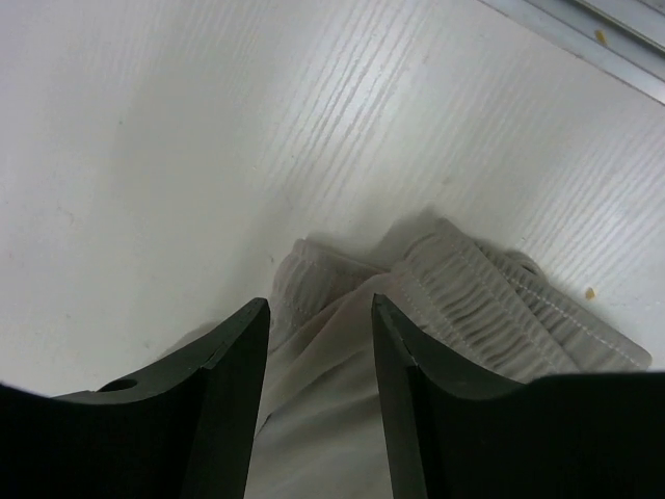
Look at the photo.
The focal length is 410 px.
the surface at (x=273, y=108) vs the surface at (x=37, y=350) closest ... the surface at (x=273, y=108)
the surface at (x=37, y=350) to the surface at (x=273, y=108) straight line ... 21.0 centimetres
depth reading for the gathered elastic waistband @ (x=468, y=296) ... 16.6 centimetres
